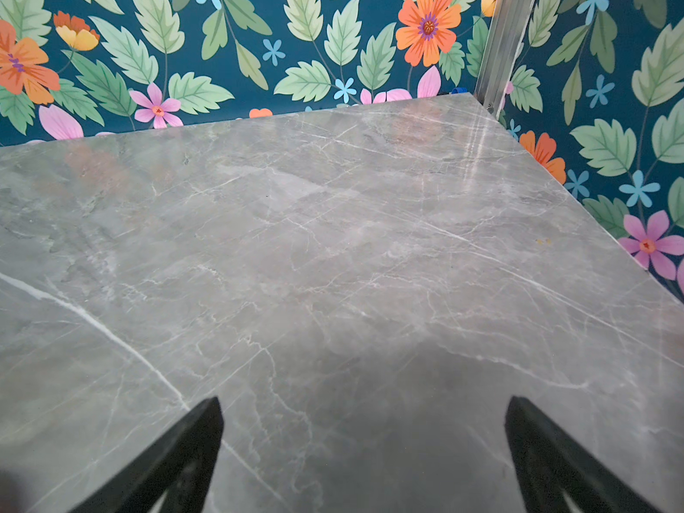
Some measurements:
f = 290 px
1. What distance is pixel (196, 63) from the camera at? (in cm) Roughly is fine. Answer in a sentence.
From where the picture was taken, pixel (196, 63) is about 37 cm away.
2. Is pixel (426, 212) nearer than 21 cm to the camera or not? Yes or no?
No.
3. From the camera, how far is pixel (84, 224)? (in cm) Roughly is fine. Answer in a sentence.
The estimated depth of pixel (84, 224) from the camera is 28 cm.
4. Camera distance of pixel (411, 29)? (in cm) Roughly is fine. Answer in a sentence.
The camera sees pixel (411, 29) at a depth of 37 cm.
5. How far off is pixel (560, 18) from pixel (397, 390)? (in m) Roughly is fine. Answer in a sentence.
The vector from pixel (397, 390) to pixel (560, 18) has a length of 0.42 m.
